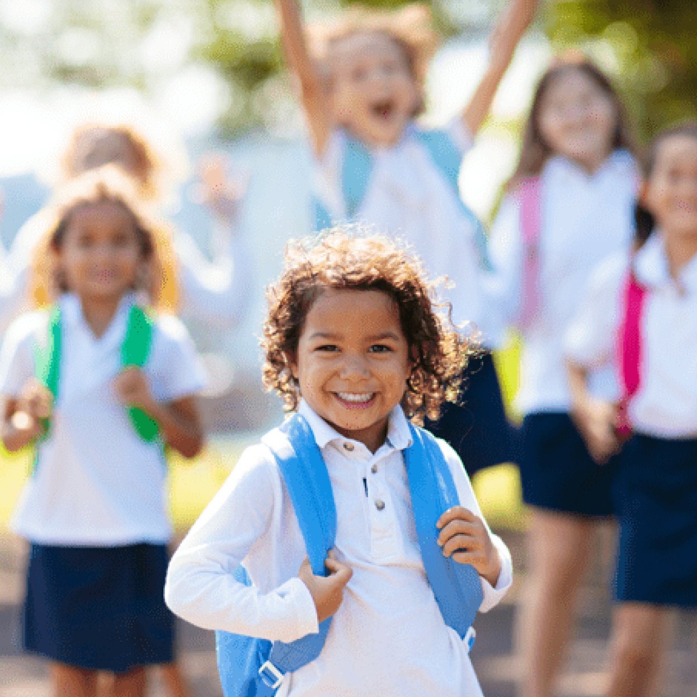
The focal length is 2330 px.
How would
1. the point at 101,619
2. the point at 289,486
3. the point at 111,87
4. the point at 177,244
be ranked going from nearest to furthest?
1. the point at 289,486
2. the point at 101,619
3. the point at 177,244
4. the point at 111,87

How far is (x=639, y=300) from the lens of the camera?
21.4 feet

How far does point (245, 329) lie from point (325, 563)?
600 inches

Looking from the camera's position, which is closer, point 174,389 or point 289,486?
point 289,486

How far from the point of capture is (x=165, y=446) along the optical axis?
20.1 feet

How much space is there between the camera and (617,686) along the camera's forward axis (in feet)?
21.1

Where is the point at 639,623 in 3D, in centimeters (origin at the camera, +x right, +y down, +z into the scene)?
(80, 76, 642)

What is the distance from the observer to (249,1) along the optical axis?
2036cm

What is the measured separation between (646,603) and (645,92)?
1013 cm

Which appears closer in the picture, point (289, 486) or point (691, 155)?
point (289, 486)

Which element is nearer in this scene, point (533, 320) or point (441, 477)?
point (441, 477)

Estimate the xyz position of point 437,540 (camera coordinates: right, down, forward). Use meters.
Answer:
(0.14, 0.30, 3.70)

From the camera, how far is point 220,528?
362 cm

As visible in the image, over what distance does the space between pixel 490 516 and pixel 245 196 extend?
31.2 feet

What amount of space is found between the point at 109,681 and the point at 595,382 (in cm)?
188

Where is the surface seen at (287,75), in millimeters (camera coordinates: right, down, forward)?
(-570, -2536, 21638)

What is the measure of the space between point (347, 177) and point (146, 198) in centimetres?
94

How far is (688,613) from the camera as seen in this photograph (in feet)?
35.9

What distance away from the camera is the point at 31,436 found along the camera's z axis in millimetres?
5784

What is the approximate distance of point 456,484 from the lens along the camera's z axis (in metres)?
4.00

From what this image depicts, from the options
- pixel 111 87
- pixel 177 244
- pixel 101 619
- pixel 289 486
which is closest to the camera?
pixel 289 486

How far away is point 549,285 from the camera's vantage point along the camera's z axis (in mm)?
7394

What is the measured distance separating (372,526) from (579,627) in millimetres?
6912
